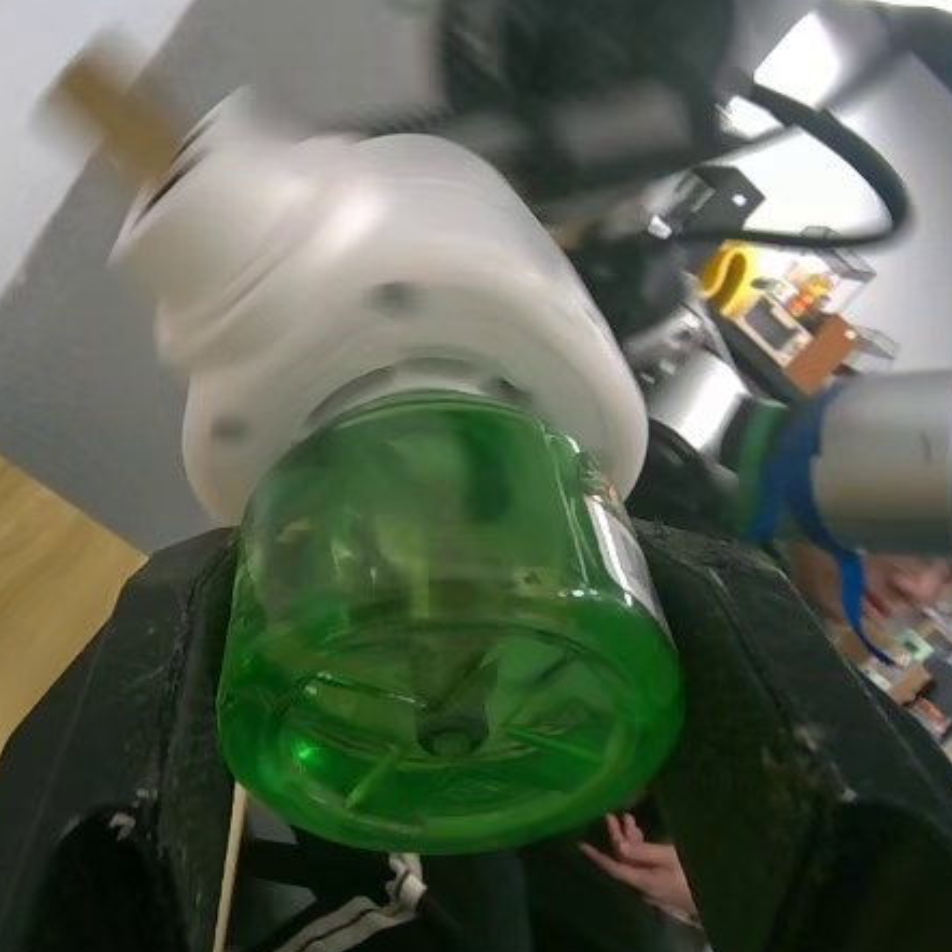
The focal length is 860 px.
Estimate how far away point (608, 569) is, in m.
0.07
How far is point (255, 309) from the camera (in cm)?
9.7
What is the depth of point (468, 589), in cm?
6.9
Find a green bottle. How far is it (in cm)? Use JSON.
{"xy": [453, 675], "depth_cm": 7.3}
